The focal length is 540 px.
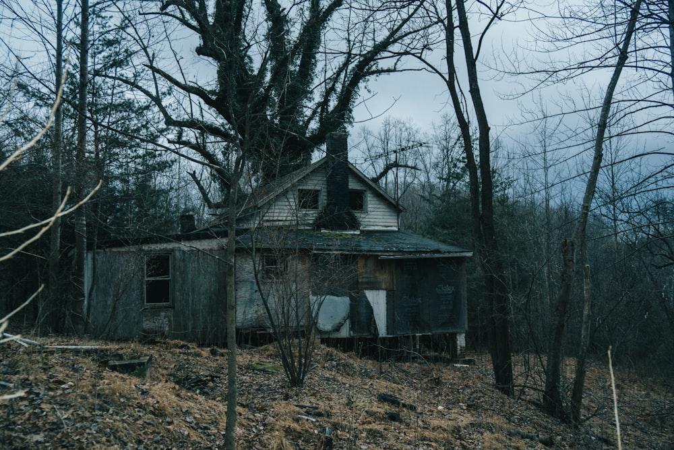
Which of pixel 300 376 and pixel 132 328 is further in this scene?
pixel 132 328

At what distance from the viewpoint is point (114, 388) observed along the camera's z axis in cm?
746

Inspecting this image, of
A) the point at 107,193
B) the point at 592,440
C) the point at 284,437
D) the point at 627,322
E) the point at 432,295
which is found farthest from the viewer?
the point at 627,322

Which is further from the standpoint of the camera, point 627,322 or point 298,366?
point 627,322

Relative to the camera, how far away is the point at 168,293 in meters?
17.6

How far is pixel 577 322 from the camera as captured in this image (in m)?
22.6

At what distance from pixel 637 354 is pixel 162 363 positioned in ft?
74.9

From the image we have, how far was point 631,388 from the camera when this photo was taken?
17.5 m

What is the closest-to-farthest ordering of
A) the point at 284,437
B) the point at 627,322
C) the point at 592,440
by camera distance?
the point at 284,437
the point at 592,440
the point at 627,322

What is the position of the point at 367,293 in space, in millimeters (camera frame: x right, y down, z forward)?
(1001, 2244, 17500)

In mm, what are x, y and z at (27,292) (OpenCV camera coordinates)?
(-13051, 2847, 22641)

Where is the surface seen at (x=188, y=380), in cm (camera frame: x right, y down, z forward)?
(-259, 270, 933)

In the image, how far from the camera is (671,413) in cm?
920

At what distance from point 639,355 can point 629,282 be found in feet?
24.3

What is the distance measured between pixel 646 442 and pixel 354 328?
8.54 m

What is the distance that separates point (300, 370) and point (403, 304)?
27.2 ft

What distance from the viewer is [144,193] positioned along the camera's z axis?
18.8m

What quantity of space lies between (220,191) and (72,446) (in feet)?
52.3

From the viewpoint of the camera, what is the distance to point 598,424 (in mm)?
11922

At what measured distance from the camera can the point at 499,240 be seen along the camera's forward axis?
87.2 feet

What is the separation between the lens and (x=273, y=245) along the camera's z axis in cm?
1038

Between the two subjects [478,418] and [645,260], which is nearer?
[478,418]

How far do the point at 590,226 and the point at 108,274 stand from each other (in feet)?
102
